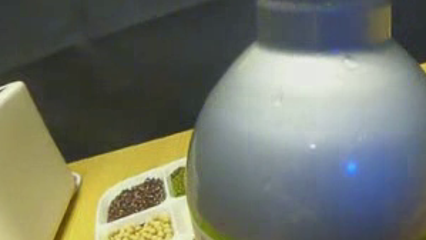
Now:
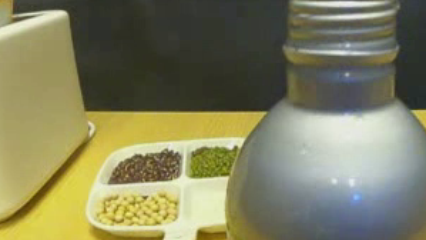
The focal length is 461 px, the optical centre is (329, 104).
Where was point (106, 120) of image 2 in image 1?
[87, 167]
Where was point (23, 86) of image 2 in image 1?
[9, 159]
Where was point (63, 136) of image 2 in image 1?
[56, 192]
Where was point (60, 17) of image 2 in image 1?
[19, 88]
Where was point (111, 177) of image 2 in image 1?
[109, 216]
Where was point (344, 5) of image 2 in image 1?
moved
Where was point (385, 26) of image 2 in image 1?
moved
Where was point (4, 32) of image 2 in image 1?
out of view
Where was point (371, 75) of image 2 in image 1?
moved
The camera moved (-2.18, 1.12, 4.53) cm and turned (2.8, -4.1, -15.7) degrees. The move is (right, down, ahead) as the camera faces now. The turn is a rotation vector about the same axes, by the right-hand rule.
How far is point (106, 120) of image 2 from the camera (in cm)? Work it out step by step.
In image 1: (87, 167)
Lens distortion: too large to triangulate
Estimated depth ≈ 54.8 cm
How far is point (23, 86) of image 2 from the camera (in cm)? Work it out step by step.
In image 1: (9, 159)
Lens distortion: too large to triangulate
Estimated depth ≈ 33.7 cm
